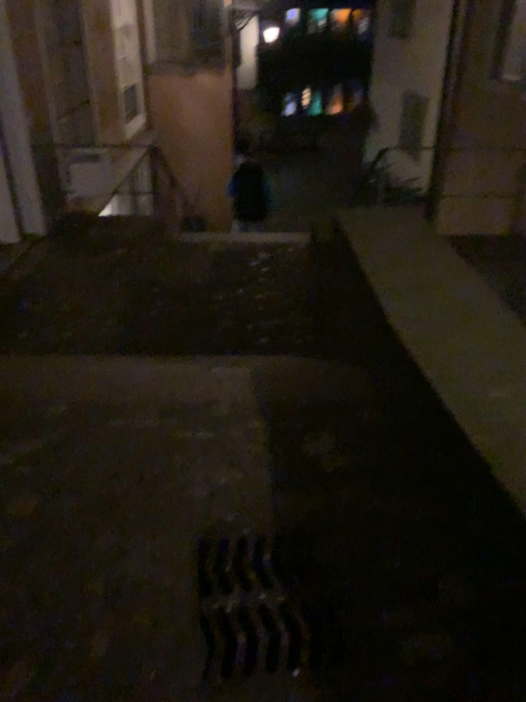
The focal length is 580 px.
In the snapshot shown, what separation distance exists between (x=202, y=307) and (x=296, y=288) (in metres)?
0.84

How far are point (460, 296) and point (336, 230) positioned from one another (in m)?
0.92

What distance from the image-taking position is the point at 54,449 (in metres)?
2.09

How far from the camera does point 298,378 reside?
2.55m

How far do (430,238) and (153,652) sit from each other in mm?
2385

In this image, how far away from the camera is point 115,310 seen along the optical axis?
452cm

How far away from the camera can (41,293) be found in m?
4.82

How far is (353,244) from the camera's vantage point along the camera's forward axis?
115 inches

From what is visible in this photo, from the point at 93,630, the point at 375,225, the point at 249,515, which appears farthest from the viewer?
the point at 375,225

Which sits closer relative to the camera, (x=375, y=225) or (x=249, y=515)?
(x=249, y=515)

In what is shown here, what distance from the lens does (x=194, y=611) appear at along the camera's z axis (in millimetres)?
1564

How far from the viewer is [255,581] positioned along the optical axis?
1.67 m

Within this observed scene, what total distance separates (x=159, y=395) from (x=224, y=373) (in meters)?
0.31

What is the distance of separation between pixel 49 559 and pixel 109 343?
99.3 inches

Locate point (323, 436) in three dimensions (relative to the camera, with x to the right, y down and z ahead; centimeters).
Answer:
(23, 35, 219)

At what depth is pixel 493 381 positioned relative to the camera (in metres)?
1.88

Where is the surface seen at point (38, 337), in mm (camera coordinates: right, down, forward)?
(-1563, -42, 4082)

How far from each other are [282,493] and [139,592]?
56 cm

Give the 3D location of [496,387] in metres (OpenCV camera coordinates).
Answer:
(0.74, 0.14, 1.85)

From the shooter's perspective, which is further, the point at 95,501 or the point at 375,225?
the point at 375,225

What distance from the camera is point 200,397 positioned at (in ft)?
7.89

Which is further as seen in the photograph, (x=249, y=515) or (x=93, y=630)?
(x=249, y=515)

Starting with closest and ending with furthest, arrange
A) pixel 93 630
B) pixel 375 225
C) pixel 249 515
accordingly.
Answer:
pixel 93 630 → pixel 249 515 → pixel 375 225
